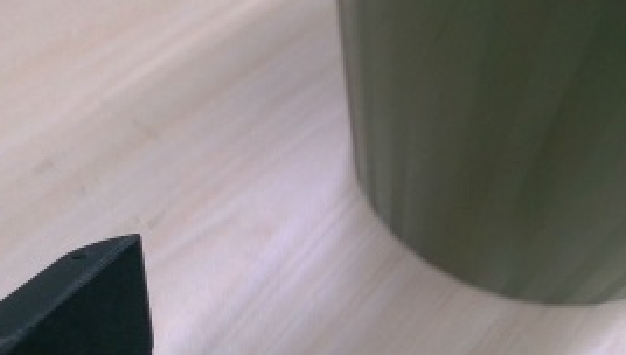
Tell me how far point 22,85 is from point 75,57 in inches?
1.23

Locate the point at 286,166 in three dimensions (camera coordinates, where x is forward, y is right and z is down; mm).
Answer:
(235, -12, -4)

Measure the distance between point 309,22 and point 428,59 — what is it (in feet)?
0.618

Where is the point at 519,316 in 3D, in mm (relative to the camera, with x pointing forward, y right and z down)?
(184, 79, 53)

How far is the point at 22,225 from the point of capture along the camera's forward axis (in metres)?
0.222

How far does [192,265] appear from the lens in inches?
8.08

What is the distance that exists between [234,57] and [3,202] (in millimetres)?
133

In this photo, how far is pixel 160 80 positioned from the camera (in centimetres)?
27.9

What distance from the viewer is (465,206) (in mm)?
160

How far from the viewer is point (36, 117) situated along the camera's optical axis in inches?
10.45

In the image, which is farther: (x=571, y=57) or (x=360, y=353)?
(x=360, y=353)

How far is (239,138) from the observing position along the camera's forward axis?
0.814ft

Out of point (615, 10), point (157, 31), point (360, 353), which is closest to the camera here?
point (615, 10)

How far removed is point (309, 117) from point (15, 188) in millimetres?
137

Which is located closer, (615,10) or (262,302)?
(615,10)

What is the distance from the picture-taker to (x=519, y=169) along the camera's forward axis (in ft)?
0.445

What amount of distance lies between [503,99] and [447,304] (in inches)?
3.72

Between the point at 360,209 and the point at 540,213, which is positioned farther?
the point at 360,209

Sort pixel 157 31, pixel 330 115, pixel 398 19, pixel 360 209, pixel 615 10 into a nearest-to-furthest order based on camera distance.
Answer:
pixel 615 10 → pixel 398 19 → pixel 360 209 → pixel 330 115 → pixel 157 31

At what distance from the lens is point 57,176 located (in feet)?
0.784

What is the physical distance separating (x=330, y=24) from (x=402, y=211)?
0.502 ft

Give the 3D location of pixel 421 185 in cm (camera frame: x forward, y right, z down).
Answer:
(17.0, 3.7, 0.3)

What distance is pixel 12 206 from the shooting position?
0.751 feet
